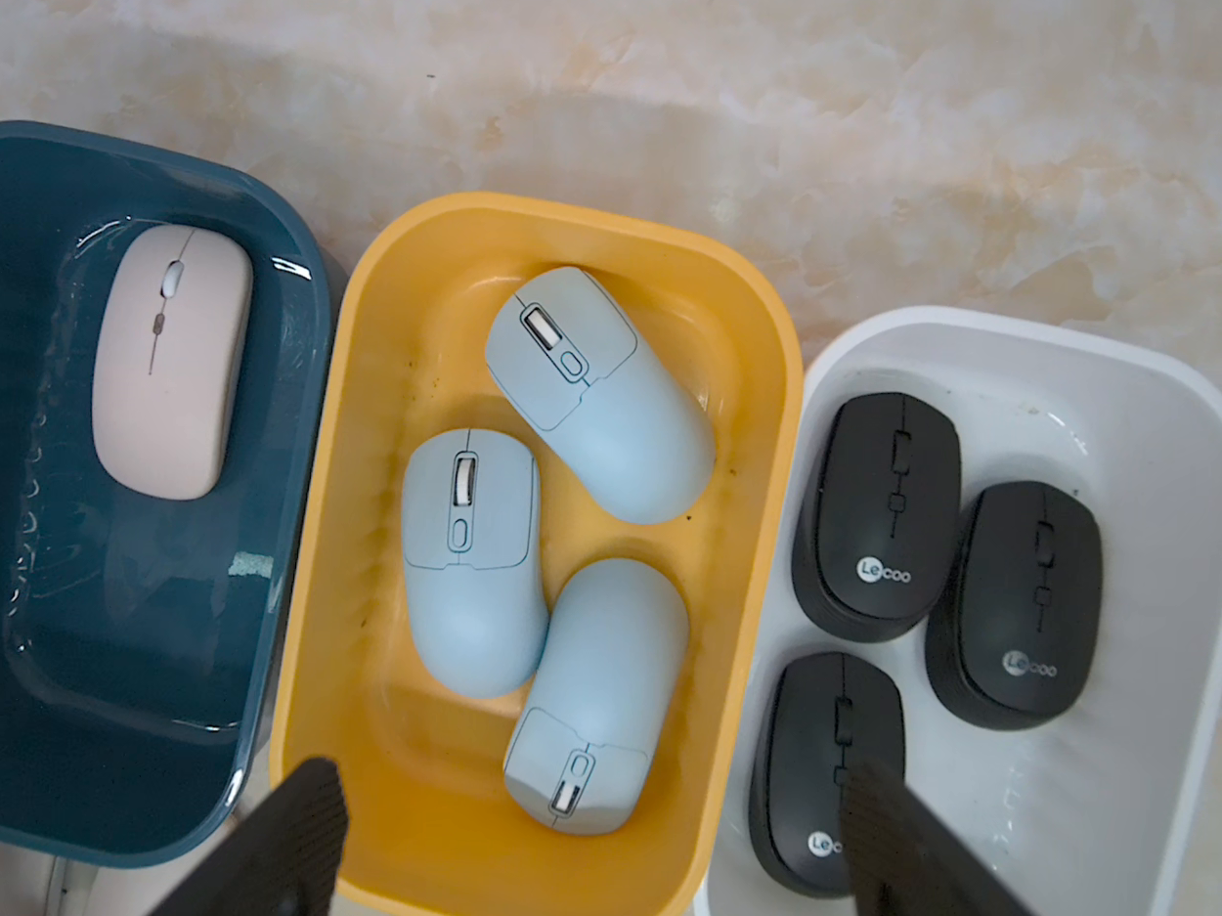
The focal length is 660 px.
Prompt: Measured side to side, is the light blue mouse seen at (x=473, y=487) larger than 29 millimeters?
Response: yes

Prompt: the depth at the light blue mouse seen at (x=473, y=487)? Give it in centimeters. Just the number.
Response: 26.6

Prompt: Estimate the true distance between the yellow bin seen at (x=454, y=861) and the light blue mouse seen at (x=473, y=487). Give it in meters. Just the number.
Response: 0.139

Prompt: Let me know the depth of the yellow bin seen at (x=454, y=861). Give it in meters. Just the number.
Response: 0.260

